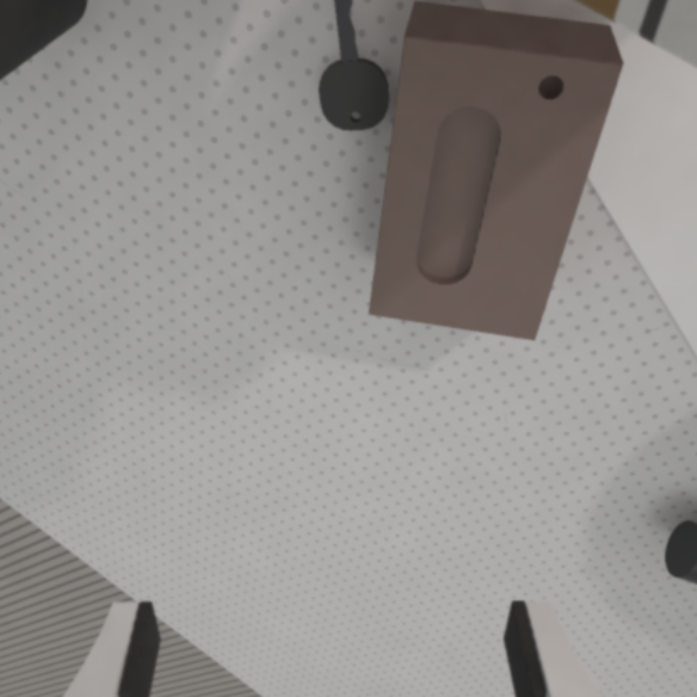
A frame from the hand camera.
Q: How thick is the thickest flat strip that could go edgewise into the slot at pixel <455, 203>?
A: 2.1 cm
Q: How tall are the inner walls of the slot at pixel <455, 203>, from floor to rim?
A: 0.5 cm
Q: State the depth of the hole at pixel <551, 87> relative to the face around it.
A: 0.7 cm
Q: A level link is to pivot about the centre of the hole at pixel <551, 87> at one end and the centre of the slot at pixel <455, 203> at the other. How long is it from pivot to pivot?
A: 4.9 cm
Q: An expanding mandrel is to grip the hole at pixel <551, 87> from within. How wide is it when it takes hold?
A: 0.8 cm
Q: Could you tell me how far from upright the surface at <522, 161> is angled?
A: 90°
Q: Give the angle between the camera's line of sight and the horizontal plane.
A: 50°
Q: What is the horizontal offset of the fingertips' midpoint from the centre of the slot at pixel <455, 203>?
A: 1.7 cm
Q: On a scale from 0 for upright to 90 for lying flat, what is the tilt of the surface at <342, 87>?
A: 90°
